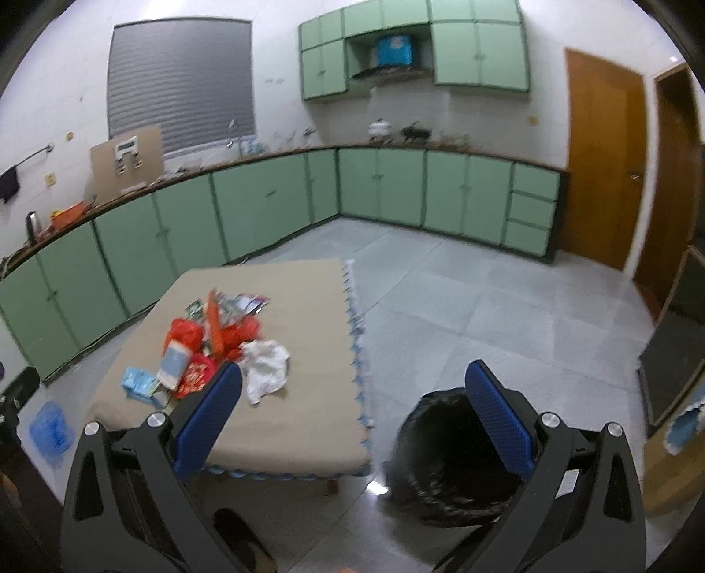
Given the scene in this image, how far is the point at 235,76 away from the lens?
1.72 metres

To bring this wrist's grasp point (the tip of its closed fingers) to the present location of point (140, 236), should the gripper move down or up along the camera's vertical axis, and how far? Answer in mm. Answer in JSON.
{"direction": "up", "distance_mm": 356}

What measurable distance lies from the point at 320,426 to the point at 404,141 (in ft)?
8.35

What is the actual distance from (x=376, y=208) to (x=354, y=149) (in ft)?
2.03

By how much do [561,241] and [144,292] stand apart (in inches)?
134.34

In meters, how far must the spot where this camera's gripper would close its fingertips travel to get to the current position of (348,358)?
0.33

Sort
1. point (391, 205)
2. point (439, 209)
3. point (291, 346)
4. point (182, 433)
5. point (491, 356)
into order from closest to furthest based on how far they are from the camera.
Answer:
point (182, 433)
point (291, 346)
point (491, 356)
point (439, 209)
point (391, 205)

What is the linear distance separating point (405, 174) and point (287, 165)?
3.304ft

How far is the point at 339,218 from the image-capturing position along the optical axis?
278.9 cm

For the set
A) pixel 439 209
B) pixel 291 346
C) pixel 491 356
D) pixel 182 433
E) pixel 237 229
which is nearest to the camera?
pixel 182 433

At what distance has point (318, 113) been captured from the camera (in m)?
2.69

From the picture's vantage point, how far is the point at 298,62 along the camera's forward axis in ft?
7.10

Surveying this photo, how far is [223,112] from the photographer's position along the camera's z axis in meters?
1.82

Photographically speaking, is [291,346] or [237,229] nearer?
[291,346]

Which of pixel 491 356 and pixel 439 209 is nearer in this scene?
pixel 491 356

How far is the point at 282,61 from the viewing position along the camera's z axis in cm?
202.2

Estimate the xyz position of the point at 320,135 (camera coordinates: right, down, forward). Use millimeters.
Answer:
(-411, -1811, 2824)

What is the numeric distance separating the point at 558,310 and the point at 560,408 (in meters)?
0.74

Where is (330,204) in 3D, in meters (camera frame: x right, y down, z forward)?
(-0.246, -0.848, 2.616)

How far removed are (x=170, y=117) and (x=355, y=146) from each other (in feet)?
5.62

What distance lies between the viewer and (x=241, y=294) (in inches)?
25.31

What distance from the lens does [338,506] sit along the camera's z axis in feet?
1.94

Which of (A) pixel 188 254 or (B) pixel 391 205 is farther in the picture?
(B) pixel 391 205

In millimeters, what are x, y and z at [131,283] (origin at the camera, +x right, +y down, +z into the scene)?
(-1403, -33, 1270)

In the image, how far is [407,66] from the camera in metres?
1.68

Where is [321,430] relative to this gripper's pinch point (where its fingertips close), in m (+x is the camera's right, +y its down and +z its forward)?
(-0.047, 0.159, 0.205)

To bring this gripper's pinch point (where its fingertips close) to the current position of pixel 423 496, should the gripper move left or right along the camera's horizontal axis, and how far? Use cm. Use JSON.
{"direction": "right", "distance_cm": 12.9}
